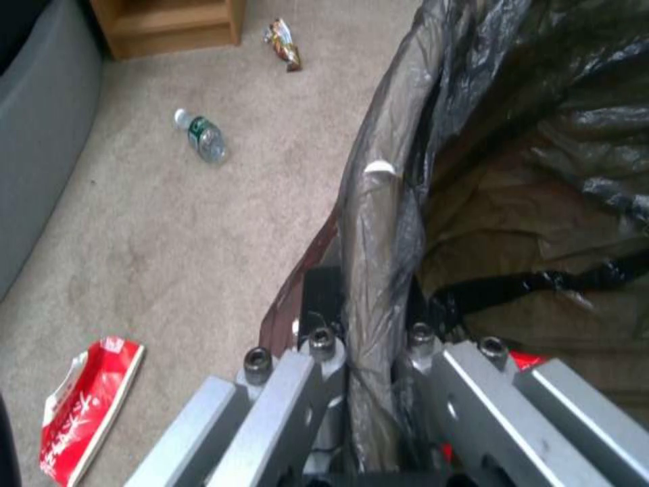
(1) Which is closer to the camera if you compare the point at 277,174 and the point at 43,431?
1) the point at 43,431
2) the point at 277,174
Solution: 1
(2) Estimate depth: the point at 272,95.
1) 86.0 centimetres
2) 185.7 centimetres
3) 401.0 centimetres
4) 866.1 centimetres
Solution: 1
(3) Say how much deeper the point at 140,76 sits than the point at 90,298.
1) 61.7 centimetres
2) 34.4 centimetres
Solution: 2
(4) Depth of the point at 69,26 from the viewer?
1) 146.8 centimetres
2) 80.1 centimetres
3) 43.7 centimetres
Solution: 2
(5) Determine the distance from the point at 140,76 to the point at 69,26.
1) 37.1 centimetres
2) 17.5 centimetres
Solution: 2
